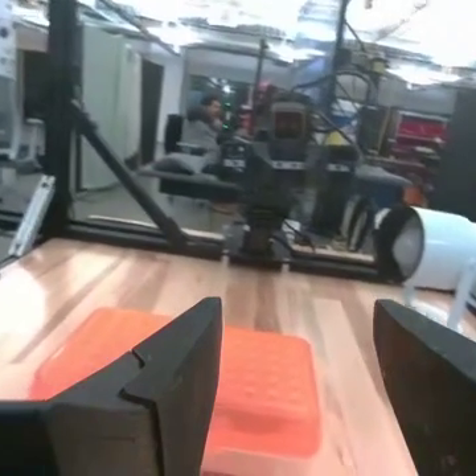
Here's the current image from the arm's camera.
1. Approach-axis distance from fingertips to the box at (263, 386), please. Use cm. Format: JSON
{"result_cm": 16.3}
